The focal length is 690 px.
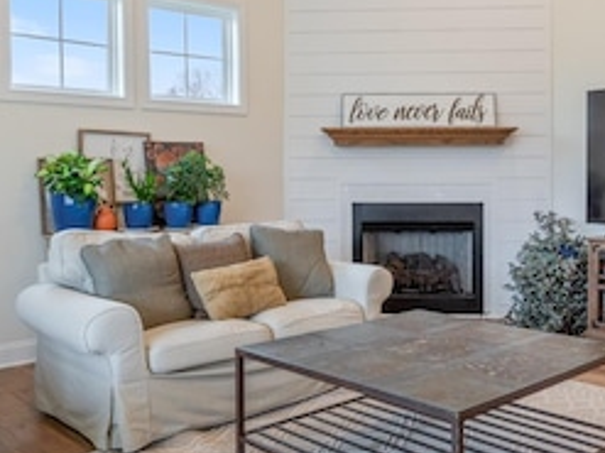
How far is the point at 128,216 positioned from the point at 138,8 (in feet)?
4.56

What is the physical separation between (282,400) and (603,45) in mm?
3425

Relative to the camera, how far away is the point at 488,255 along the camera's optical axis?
514 centimetres

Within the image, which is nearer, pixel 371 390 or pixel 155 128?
pixel 371 390

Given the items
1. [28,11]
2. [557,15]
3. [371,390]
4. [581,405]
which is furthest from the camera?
[557,15]

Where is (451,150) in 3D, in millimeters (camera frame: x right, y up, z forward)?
(1142, 583, 5152)

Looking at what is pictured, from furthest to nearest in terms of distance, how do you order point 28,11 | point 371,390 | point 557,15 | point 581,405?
point 557,15 > point 28,11 > point 581,405 > point 371,390

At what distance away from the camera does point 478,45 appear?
5.09 metres

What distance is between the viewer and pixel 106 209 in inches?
165

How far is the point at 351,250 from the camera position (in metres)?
5.27

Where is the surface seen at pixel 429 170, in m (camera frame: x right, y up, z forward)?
(0.98, 0.44, 5.19)

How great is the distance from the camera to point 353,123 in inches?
205

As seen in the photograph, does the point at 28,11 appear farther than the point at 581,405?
Yes

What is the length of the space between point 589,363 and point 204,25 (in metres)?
3.65

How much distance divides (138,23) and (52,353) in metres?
2.32

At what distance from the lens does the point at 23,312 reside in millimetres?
3288

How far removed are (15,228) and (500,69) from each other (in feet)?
11.5

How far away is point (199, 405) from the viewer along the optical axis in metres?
3.03

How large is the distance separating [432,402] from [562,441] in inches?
37.8

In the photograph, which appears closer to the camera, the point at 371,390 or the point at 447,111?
the point at 371,390

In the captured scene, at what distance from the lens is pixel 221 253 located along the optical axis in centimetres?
351

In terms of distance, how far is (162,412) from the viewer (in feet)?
9.60

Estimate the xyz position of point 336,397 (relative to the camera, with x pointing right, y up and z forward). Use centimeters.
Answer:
(18, -82, 342)
